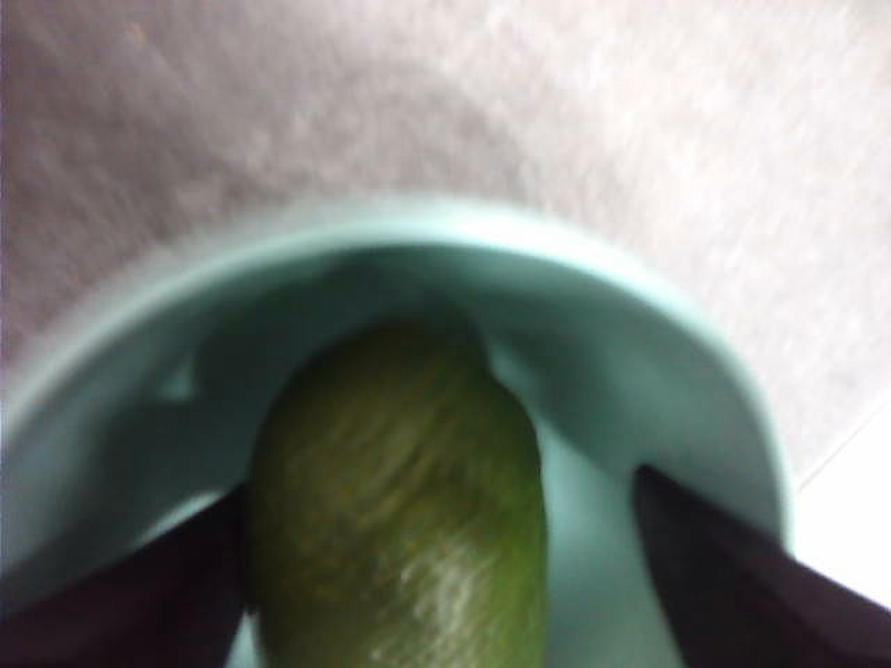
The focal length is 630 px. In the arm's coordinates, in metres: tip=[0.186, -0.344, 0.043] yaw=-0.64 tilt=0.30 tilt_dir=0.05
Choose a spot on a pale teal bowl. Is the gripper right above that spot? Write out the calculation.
Pale teal bowl: at (419, 237)
Spot straight below the gripper: (460, 486)
Offset right in the image ≈ -0.006 m
Offset up in the image ≈ 0.048 m
Image right, in the arm's axes = (cos(yaw), sin(yaw)) = (cos(-0.64), sin(-0.64)) = (0.802, -0.597)
Image up, in the arm's axes = (-sin(yaw), cos(yaw)) = (0.597, 0.802)
Move = offset right · image right + offset up · image up = -0.006 · (0.802, -0.597) + 0.048 · (0.597, 0.802) = (0.024, 0.042) m
Target = tip + move = (0.186, -0.344) + (0.024, 0.042) = (0.210, -0.302) m
Distance to move = √(0.024² + 0.042²) = 0.048 m
Lined up (within 0.02 m)? 0.048 ≥ 0.02, so no
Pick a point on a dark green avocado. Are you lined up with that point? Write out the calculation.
Dark green avocado: at (398, 514)
Spot straight below the gripper: (460, 486)
Offset right in the image ≈ -0.017 m
Offset up in the image ≈ 0.012 m (measured in the arm's xy plane; from this camera angle, the point appears below the landing spot)
Image right, in the arm's axes = (cos(yaw), sin(yaw)) = (cos(-0.64), sin(-0.64)) = (0.802, -0.597)
Image up, in the arm's axes = (-sin(yaw), cos(yaw)) = (0.597, 0.802)
Move = offset right · image right + offset up · image up = -0.017 · (0.802, -0.597) + 0.012 · (0.597, 0.802) = (-0.006, 0.020) m
Target = tip + move = (0.186, -0.344) + (-0.006, 0.020) = (0.180, -0.324) m
Distance to move = √((-0.006)² + 0.020²) = 0.021 m
Lined up (within 0.02 m)? 0.021 ≥ 0.02, so no
